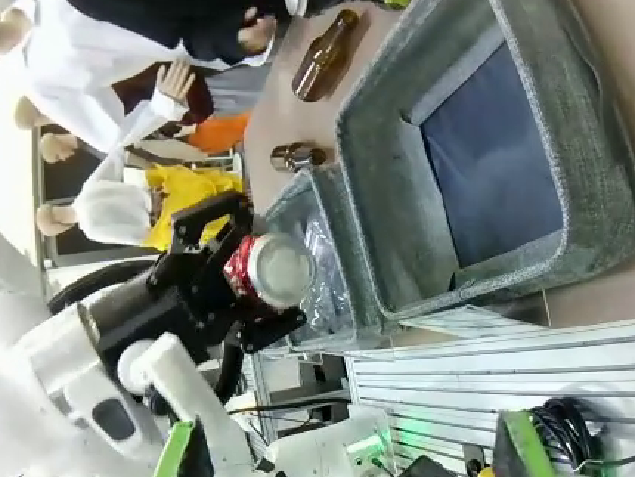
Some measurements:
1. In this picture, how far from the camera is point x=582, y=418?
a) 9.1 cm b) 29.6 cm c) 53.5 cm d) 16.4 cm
c)
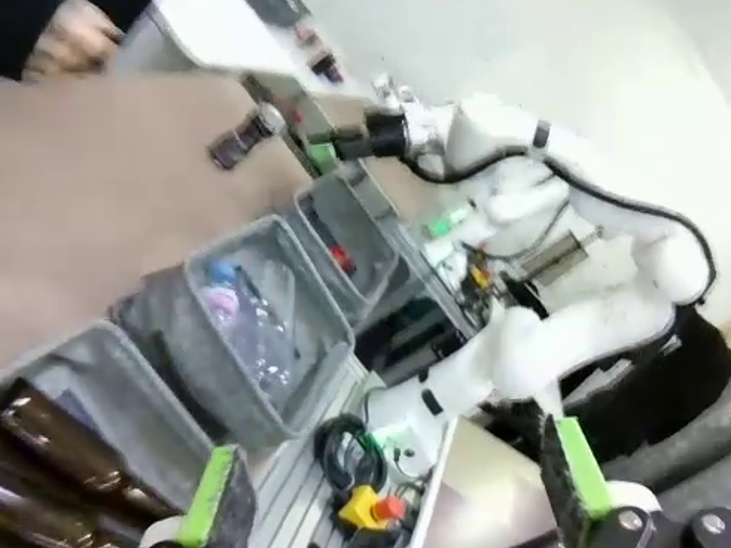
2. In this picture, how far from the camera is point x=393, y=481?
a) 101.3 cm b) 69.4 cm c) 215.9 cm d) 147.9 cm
a)
